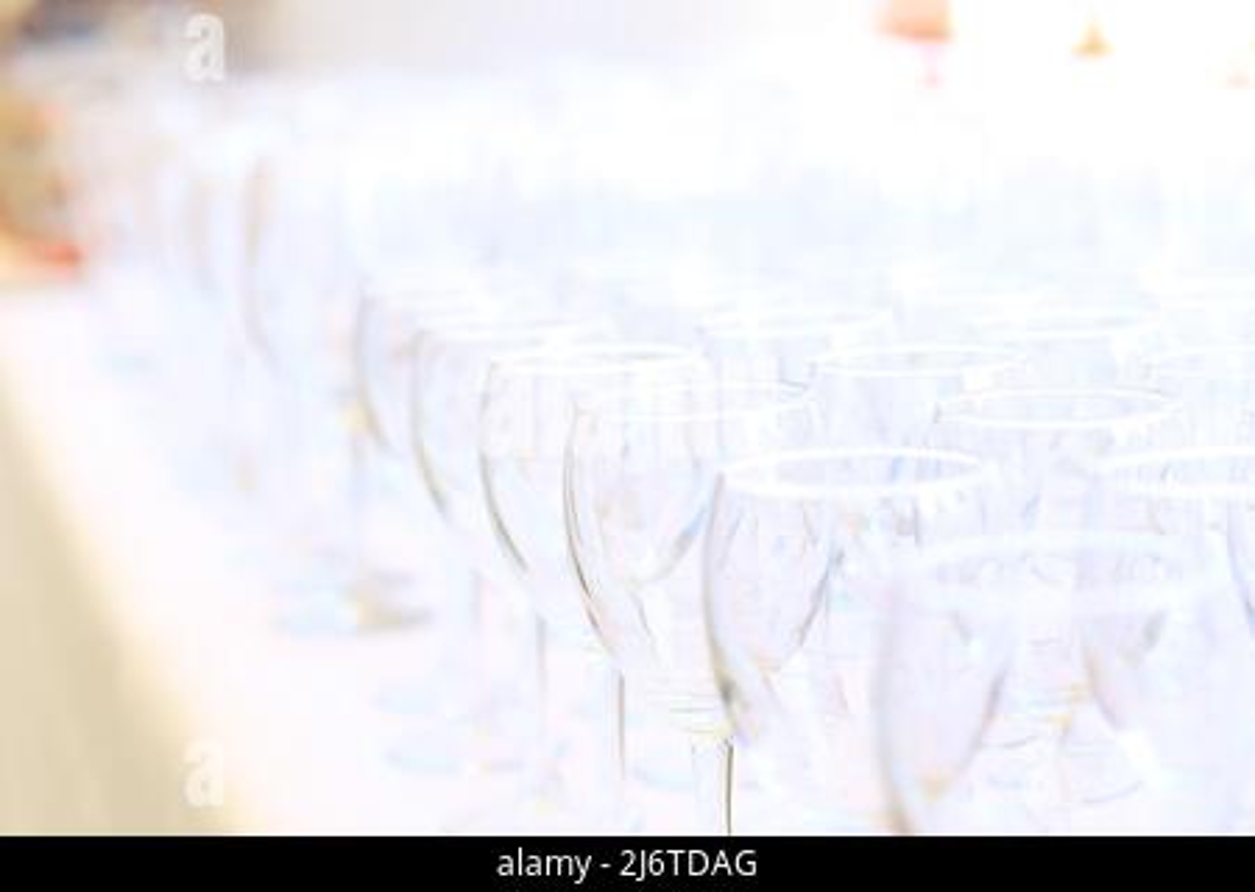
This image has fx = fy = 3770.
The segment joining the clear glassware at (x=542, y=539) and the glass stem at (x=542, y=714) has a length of 128 millimeters.
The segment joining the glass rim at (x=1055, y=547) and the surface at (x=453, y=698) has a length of 553 millimeters.
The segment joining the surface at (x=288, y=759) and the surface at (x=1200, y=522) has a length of 509 millimeters.
